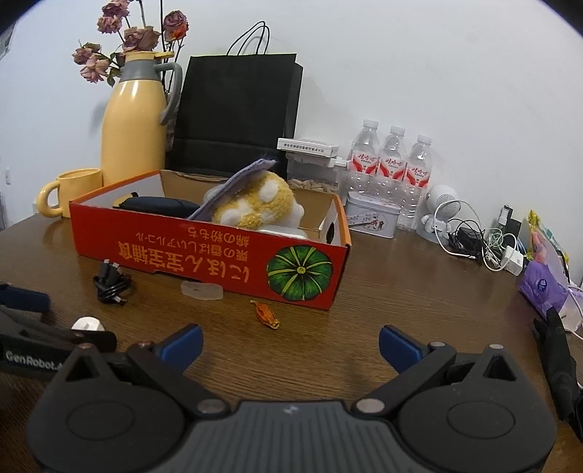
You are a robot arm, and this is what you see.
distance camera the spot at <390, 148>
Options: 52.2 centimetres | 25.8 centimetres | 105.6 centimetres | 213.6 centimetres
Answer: 52.2 centimetres
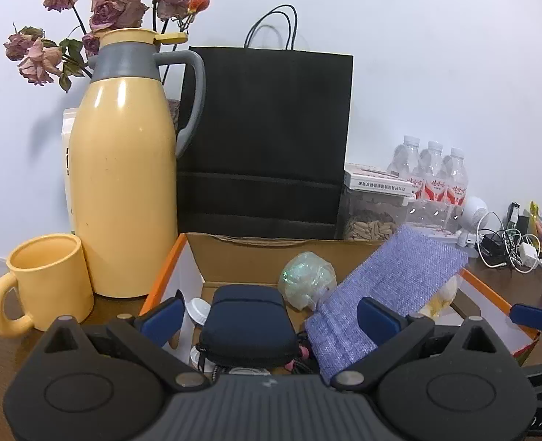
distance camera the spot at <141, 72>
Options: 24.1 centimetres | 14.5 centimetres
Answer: 24.1 centimetres
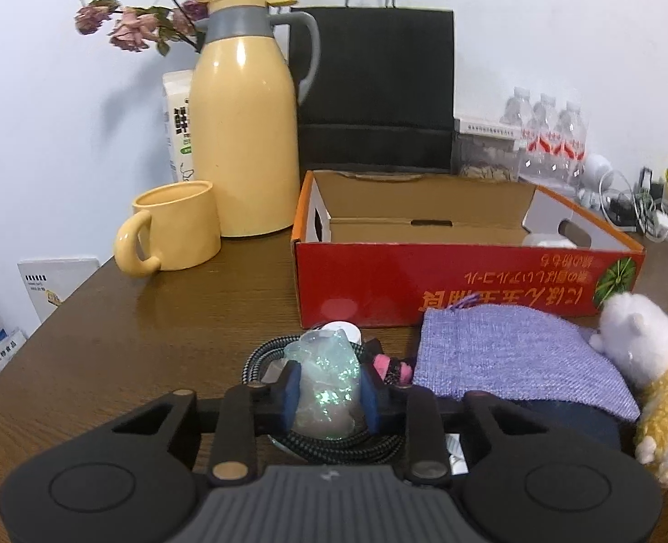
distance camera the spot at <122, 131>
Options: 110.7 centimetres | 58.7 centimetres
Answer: 58.7 centimetres
